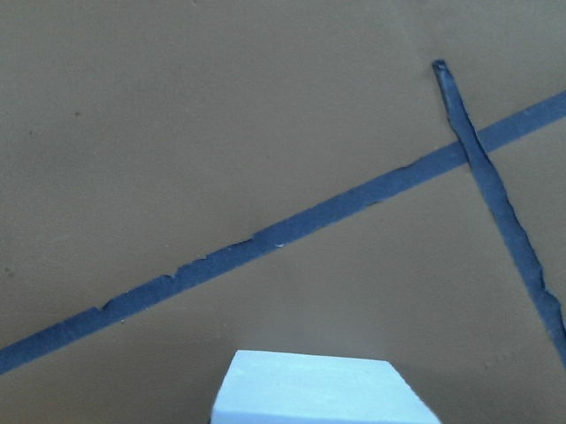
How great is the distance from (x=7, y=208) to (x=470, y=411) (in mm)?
208

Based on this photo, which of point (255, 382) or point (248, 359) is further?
point (248, 359)

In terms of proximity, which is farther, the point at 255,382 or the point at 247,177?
the point at 247,177

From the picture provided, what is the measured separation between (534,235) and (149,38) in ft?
0.59

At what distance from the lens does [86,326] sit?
0.17 metres

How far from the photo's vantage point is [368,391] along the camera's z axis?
13.1 centimetres

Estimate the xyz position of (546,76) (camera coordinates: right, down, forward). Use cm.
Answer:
(10.9, -5.7, 16.9)

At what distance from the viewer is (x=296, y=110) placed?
171 mm

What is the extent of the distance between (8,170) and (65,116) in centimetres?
3.3

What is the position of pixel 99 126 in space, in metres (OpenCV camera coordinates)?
(-0.077, -0.037, 0.172)

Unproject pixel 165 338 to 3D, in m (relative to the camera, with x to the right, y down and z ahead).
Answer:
(-0.048, 0.051, 0.168)

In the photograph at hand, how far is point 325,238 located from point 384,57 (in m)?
0.08

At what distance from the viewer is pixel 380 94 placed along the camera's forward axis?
0.559ft

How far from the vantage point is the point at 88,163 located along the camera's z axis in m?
0.17

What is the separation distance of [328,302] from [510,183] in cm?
8.9

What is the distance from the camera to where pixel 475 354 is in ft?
0.54

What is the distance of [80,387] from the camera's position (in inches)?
6.61

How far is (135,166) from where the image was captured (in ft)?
0.56

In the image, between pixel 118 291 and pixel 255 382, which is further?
pixel 118 291

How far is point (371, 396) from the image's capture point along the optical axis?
12.8 centimetres

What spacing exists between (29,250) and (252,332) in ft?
0.32
